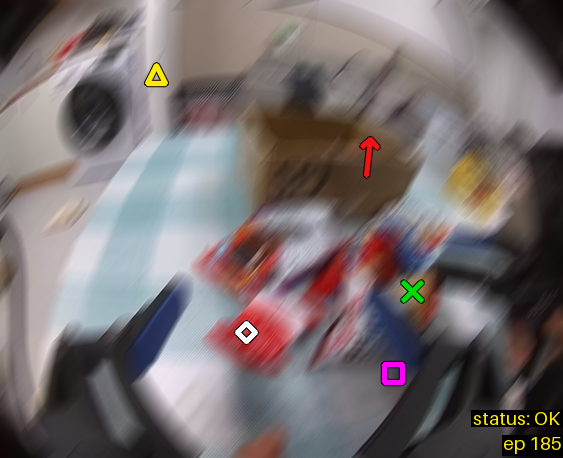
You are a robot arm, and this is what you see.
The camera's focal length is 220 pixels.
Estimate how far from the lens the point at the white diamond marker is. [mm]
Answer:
about 168 mm
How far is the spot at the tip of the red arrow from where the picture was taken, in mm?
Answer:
about 369 mm
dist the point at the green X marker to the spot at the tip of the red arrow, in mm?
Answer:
about 308 mm
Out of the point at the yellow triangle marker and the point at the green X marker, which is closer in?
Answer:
the point at the green X marker
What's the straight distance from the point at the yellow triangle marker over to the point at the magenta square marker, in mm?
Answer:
about 1782 mm
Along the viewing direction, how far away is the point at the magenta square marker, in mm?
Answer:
about 164 mm
